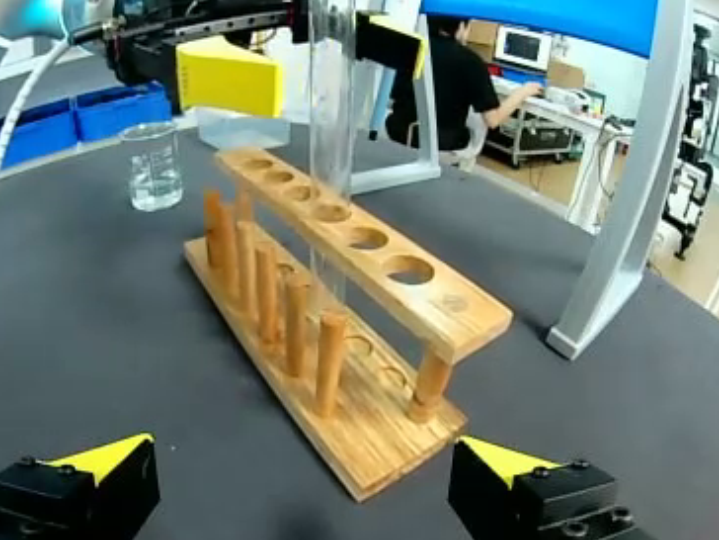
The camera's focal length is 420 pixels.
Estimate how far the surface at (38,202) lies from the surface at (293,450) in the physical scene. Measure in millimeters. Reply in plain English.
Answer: Around 470 mm.
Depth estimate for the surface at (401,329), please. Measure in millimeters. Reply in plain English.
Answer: It's roughly 273 mm from the lens.
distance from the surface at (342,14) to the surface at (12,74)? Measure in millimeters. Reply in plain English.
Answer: Approximately 1785 mm.
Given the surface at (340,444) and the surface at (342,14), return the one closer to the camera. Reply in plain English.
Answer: The surface at (342,14), by the look of it.
